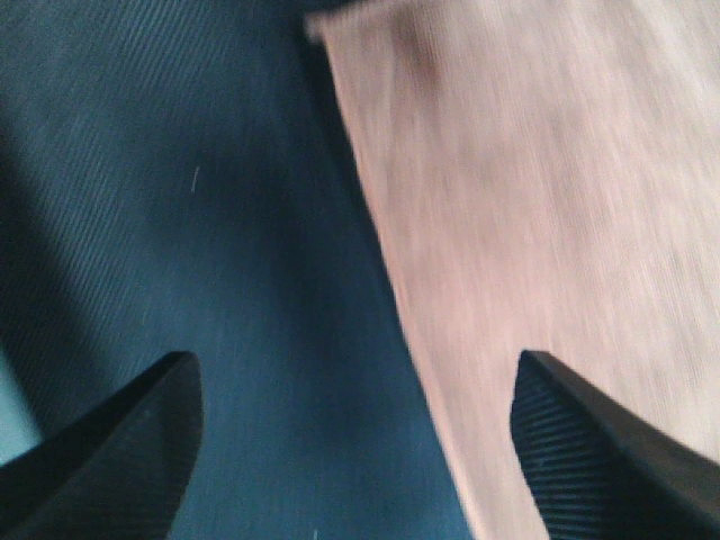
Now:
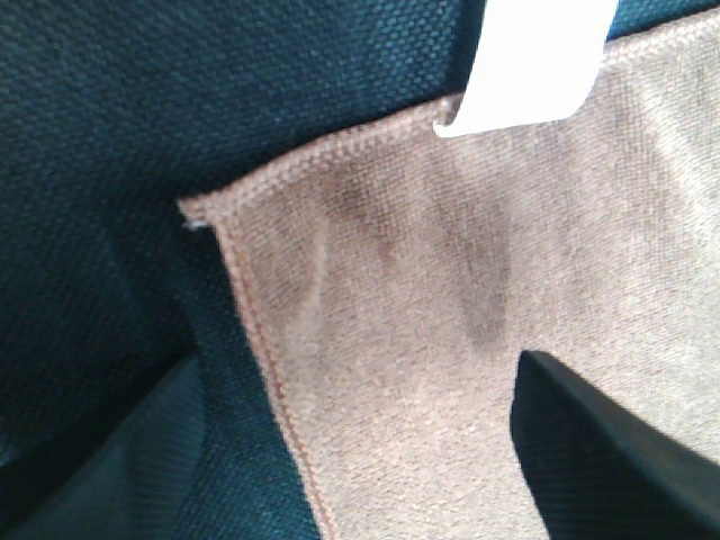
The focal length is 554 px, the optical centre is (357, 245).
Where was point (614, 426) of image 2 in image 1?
on the gripper
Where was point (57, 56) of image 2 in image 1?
out of view
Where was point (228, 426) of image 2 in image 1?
[331, 195]
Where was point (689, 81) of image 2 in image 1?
out of view
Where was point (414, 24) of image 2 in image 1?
out of view
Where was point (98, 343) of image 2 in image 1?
[254, 126]
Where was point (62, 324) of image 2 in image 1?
[235, 111]
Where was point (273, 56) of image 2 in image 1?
out of view
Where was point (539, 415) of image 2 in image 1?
on the gripper
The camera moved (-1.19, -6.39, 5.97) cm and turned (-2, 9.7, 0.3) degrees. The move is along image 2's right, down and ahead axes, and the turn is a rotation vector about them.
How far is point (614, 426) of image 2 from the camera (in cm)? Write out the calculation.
In image 1: it moves with the camera, so can't triangulate
Depth by eye ≈ 8.7 cm
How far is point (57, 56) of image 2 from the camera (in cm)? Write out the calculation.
In image 1: out of view, so can't triangulate
Depth by eye ≈ 9.3 cm
